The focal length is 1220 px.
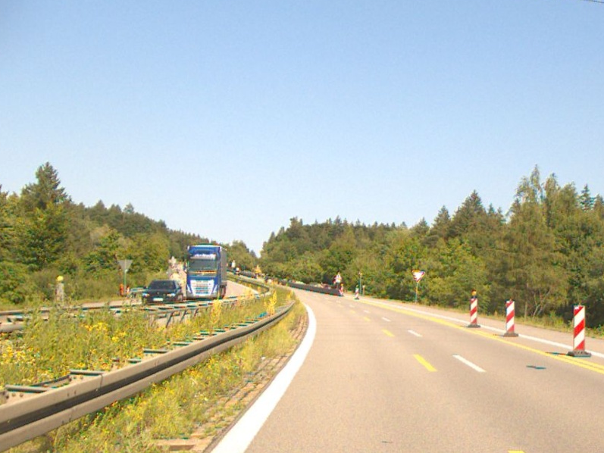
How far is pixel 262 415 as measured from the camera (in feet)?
50.2

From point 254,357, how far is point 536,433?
12.2 m

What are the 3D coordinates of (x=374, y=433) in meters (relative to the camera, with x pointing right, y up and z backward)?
(0.80, -2.18, -13.38)

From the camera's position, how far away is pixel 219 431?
43.8 feet

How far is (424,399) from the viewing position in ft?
57.4

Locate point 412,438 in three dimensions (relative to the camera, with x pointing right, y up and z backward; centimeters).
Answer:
(119, -217, -1299)

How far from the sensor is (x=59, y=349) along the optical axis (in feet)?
42.6

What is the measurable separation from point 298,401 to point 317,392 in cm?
182

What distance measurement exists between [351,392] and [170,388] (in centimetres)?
471

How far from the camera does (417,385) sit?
20.1 metres

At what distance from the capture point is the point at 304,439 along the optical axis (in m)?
12.9

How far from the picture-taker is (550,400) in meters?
17.6

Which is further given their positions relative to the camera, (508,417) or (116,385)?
(508,417)

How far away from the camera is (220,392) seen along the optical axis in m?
18.2

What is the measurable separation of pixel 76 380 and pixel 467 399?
763 centimetres

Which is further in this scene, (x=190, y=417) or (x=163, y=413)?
(x=190, y=417)

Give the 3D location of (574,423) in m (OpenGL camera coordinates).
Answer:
(3.25, -2.24, -14.33)

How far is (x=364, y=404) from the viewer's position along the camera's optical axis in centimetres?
1681

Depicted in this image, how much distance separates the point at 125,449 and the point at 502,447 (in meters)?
3.76

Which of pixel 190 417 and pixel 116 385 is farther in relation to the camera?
pixel 190 417

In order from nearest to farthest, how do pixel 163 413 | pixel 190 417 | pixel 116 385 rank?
pixel 116 385, pixel 163 413, pixel 190 417

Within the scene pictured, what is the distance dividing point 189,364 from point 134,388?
388cm

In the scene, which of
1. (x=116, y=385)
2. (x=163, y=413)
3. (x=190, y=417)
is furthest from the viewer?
(x=190, y=417)
